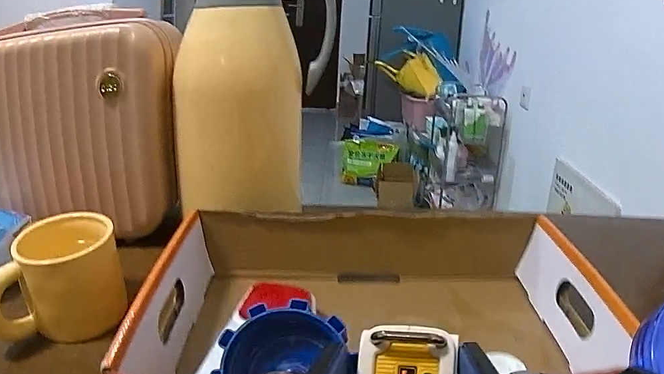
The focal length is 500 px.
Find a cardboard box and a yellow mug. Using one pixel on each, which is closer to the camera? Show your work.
Cardboard box: pixel (397, 180), depth ≈ 220.5 cm
Yellow mug: pixel (68, 269), depth ≈ 31.0 cm
Depths: 31.0 < 220.5
Closer: yellow mug
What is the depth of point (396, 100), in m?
2.963
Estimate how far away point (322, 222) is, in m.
0.439
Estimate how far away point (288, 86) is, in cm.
47.1
